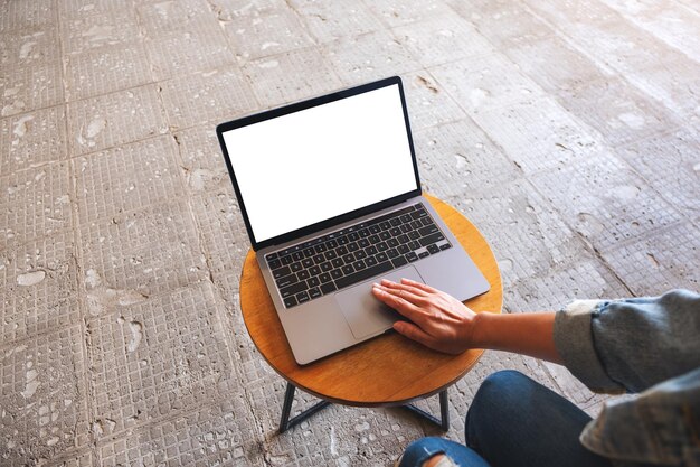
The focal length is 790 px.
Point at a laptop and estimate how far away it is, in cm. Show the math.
Pixel: (340, 213)
Edge pixels: (302, 103), (380, 334)
Size in the image = sqrt((380 - 302)^2 + (334 - 103)^2) = 244 px
True size ≈ 37.8 cm
Distance from the camera = focal length * true size / size in the image = 790 * 37.8 / 244 = 122.4 cm
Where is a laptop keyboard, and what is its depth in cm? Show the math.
Pixel: (355, 254)
Edge pixels: (276, 281), (437, 227)
Size in the image = sqrt((437 - 276)^2 + (281 - 227)^2) = 170 px
True size ≈ 26.5 cm
Distance from the camera = focal length * true size / size in the image = 790 * 26.5 / 170 = 123.1 cm
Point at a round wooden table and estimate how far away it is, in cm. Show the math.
Pixel: (375, 356)
Edge pixels: (272, 365), (500, 311)
Size in the image = sqrt((500 - 272)^2 + (365 - 311)^2) = 234 px
True size ≈ 33.5 cm
Distance from the camera = focal length * true size / size in the image = 790 * 33.5 / 234 = 113.1 cm
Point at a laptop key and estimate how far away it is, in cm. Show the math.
Pixel: (363, 274)
Edge pixels: (336, 285), (390, 264)
Size in the image = sqrt((390 - 336)^2 + (285 - 264)^2) = 58 px
True size ≈ 9.0 cm
Distance from the camera = focal length * true size / size in the image = 790 * 9.0 / 58 = 122.6 cm
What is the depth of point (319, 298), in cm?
118.8
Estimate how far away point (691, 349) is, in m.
0.92
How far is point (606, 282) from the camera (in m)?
1.73
